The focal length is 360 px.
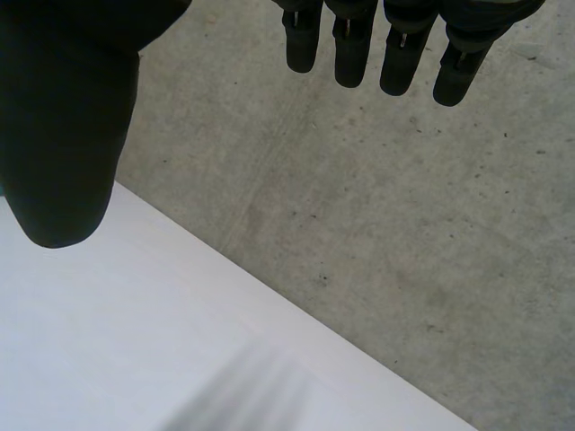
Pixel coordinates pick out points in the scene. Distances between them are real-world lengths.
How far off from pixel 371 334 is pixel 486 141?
1.274ft

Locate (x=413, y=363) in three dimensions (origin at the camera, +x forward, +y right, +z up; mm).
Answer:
(628, 231, -269)

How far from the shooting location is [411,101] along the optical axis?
23.93 inches

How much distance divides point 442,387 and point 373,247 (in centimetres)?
27.1

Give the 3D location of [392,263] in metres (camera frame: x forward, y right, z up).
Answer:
(0.632, 0.192, -0.091)

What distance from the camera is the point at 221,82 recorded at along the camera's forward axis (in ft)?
2.36

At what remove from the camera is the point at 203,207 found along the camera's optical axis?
0.75 meters

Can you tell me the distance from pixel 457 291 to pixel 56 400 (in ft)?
1.89

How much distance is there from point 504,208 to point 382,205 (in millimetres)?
193

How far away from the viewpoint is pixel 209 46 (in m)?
0.72

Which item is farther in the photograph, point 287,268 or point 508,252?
point 287,268

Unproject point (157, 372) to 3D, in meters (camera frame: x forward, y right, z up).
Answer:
(0.359, -0.129, -0.163)

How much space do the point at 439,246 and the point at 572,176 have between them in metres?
0.22

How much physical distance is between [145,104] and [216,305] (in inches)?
19.54

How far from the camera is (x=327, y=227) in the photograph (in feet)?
2.18

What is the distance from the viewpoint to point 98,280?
0.45 metres

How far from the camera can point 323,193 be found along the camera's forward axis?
664mm

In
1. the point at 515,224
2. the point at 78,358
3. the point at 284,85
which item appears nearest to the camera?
the point at 78,358

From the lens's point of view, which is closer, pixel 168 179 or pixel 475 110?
pixel 475 110

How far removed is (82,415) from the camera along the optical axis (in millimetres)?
281

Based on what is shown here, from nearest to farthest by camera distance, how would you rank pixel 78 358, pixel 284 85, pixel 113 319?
pixel 78 358 < pixel 113 319 < pixel 284 85

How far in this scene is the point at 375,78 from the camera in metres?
0.62

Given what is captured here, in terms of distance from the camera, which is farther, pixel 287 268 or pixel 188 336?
pixel 287 268
